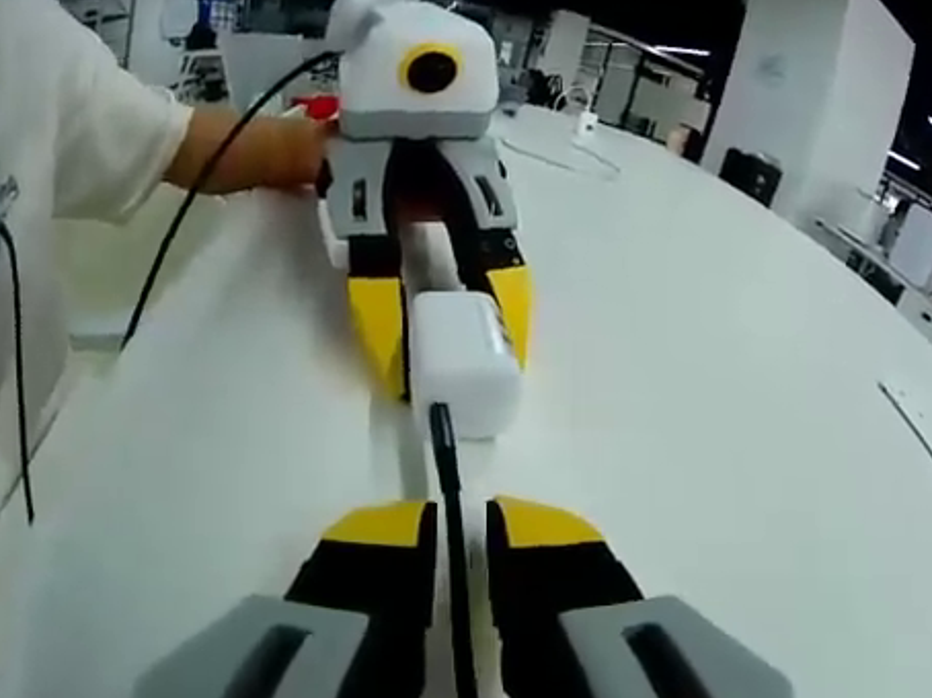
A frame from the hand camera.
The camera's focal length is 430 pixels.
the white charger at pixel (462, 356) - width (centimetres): 4
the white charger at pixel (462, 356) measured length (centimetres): 5
